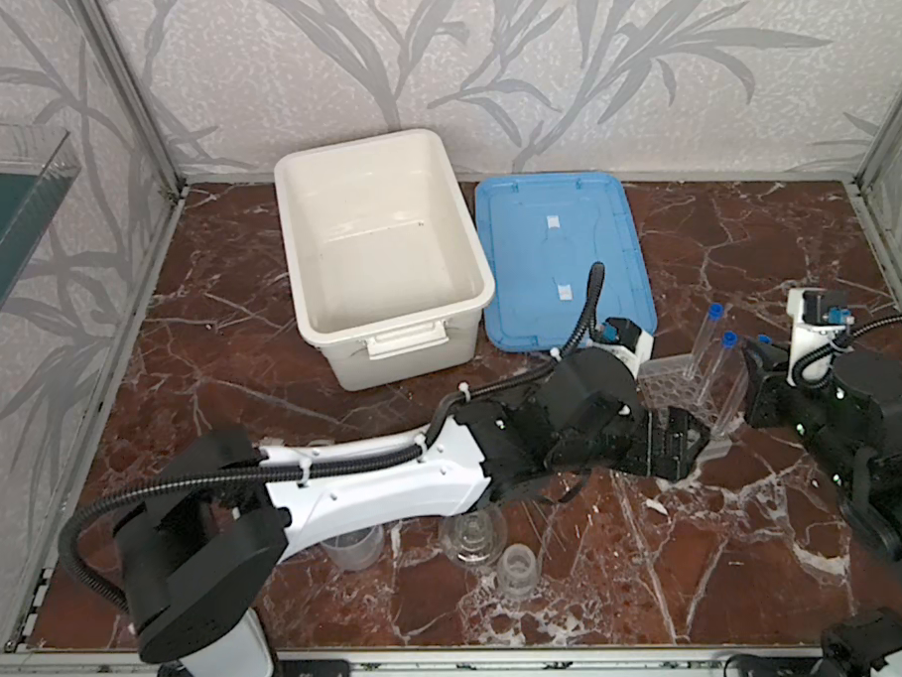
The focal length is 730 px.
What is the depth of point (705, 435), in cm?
73.7
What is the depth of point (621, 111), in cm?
118.7
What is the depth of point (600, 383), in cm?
60.5
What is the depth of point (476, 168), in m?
1.26
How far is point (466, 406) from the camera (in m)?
0.61
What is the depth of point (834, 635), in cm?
68.2
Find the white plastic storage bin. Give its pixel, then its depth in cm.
(387, 269), 111.4 cm
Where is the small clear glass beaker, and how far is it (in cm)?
(518, 582), 82.4 cm
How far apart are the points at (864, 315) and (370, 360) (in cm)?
72.4
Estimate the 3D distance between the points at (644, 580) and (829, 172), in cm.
80.3
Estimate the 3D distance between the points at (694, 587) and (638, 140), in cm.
69.2
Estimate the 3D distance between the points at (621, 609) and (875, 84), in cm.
86.7
